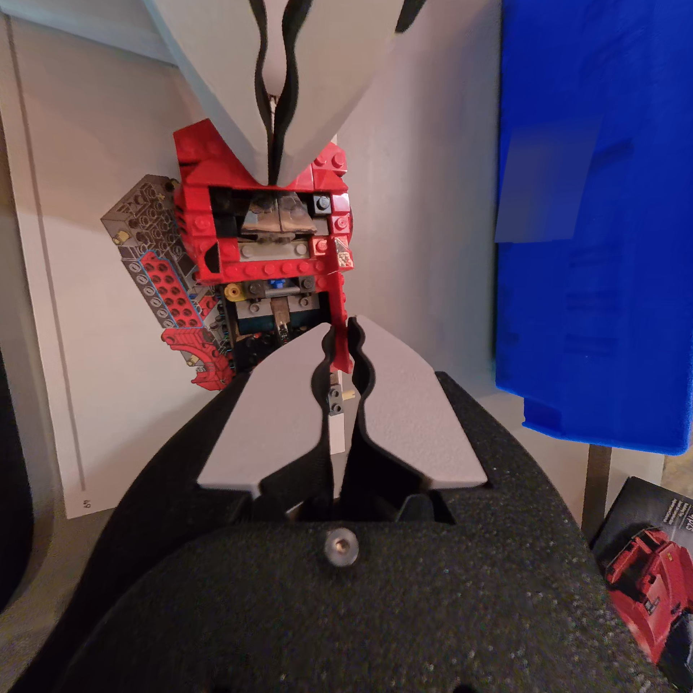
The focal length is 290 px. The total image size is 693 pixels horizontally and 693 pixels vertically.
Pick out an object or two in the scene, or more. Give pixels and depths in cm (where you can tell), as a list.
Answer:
- grey brick [335,399]
- model [262,262]: 13.0 cm

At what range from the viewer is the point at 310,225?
4.79 inches

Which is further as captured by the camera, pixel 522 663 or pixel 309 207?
pixel 309 207

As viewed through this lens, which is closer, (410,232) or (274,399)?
(274,399)

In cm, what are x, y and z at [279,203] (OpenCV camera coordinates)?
(-2.7, -5.7, 11.7)

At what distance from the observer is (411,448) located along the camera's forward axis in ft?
0.231

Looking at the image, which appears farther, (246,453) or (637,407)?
(637,407)

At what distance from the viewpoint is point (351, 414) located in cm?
17.9

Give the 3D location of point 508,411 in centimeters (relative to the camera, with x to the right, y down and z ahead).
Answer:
(13.5, 5.4, 24.2)

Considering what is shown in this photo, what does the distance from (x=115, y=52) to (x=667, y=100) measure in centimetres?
22.2

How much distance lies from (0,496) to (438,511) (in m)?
0.154

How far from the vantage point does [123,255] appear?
12.0cm

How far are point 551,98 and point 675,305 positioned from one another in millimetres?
132

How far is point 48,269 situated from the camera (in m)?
0.111

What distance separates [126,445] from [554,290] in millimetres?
237

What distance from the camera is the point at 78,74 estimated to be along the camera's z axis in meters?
0.108

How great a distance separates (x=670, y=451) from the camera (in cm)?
12.8

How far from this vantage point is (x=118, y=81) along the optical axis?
0.113 metres
